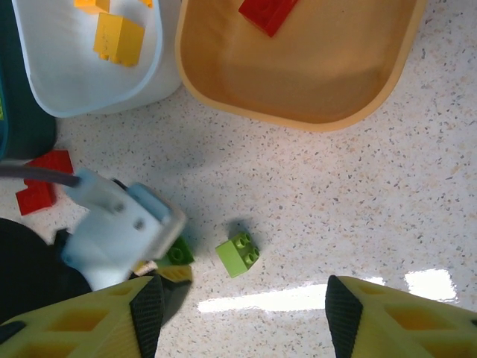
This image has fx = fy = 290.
Which way and how far, horizontally and vertically, to line the fingers up with the yellow-orange lego at (118, 41)? Round it.
=> Translate 5 in left and 3 in up.
How far is it from the fingertips to the red lego at (37, 198)? Round it.
=> Around 15 in to the red lego at (37, 198).
How far forward is the yellow-orange lego at (118, 41), measured from the fingertips along where the gripper points? Round it.
=> 10 in from the fingertips.
